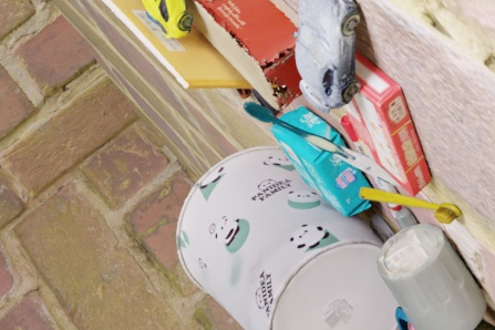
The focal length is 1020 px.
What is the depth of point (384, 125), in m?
0.879
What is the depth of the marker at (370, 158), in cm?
105.6
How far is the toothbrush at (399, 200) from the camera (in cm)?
101.4
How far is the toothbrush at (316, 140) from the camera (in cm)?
97.8
